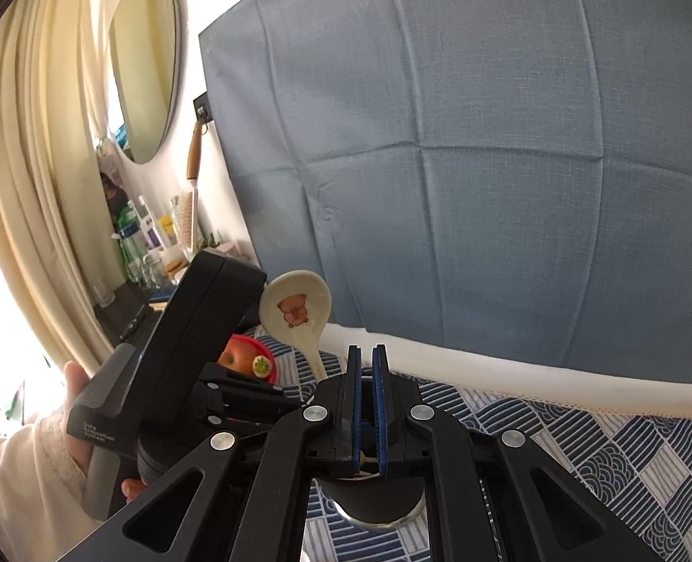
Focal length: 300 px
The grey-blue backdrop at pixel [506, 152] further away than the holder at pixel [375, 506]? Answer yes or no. yes
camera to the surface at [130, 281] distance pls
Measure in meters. 0.857 m
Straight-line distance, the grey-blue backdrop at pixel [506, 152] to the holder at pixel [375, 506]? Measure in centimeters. 35.9 cm
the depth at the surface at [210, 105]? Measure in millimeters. 445 mm
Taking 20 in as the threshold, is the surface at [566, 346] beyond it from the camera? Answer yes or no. no
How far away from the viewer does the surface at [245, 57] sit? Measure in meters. 0.351 m
